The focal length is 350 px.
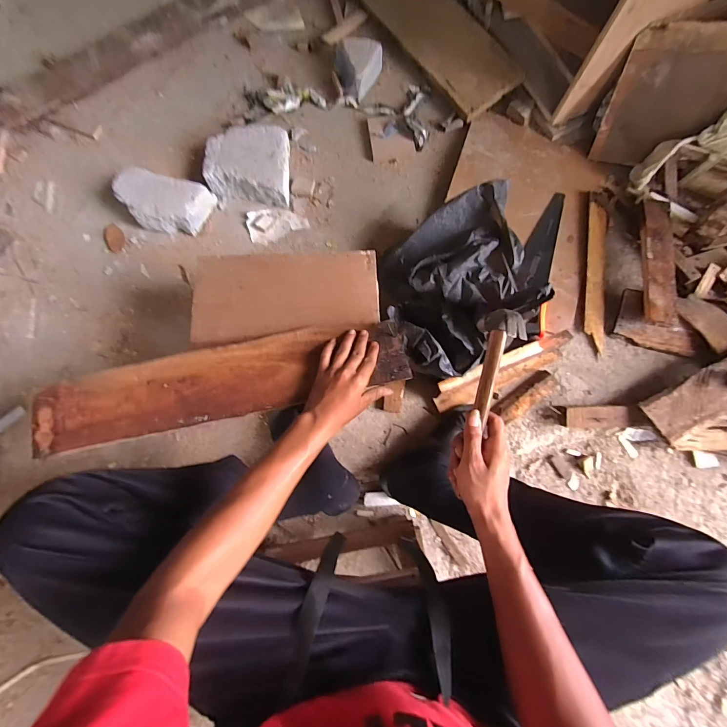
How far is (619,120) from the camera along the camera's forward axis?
85.2 cm

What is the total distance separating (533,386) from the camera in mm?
769

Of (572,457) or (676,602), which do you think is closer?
(676,602)

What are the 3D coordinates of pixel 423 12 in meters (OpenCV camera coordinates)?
(0.163, -0.955, 0.941)

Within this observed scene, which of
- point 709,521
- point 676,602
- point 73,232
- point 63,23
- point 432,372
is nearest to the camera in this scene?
point 676,602

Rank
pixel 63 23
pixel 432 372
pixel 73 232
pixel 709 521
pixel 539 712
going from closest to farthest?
pixel 539 712 → pixel 432 372 → pixel 709 521 → pixel 73 232 → pixel 63 23

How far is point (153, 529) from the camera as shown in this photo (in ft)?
1.483

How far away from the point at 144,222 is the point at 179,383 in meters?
0.533

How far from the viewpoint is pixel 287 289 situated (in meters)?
0.608

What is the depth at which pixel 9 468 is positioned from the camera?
73.3cm

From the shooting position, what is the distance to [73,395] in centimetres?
53.1

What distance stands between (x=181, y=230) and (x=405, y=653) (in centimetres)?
95.0

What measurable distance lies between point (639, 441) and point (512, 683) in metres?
0.659

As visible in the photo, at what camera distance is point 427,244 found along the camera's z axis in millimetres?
773

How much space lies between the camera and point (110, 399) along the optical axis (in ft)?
1.737

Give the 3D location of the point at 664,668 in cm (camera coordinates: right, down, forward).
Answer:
(33.6, 34.0, 38.6)

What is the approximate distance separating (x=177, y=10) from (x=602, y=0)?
1.252 meters

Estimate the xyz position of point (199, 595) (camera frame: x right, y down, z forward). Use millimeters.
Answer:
(-157, 221, 330)

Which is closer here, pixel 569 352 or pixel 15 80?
pixel 569 352

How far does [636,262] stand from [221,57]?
1.266 metres

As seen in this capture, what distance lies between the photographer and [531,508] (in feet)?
1.780

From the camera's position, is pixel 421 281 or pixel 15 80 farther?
pixel 15 80

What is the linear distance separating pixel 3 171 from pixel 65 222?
0.765ft
